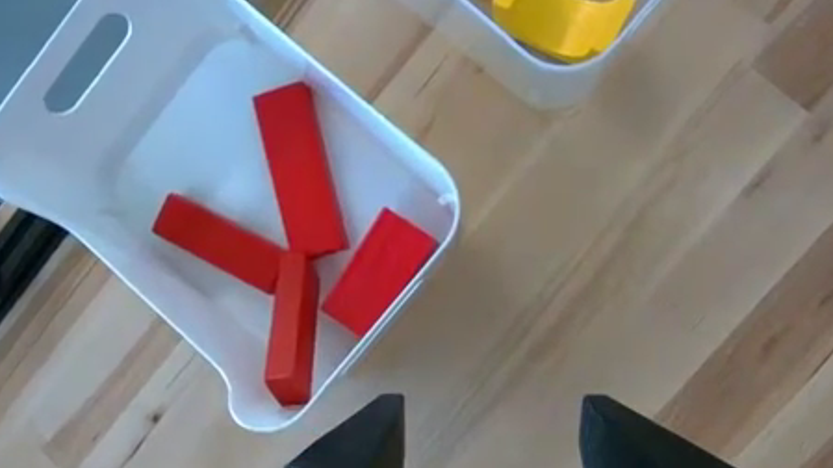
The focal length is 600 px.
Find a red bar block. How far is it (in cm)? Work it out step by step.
Pixel: (284, 104)
Edge pixels: (280, 88), (320, 254)
Size in the image = √((320 − 280)² + (254 − 88)²) = 171 px
Real size ≈ 9.1 cm
Distance from the camera = focal length × real size / size in the image = 600 × 9.1 / 171 = 31.9 cm
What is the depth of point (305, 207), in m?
0.315
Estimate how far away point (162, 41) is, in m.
0.306
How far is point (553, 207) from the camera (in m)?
0.316
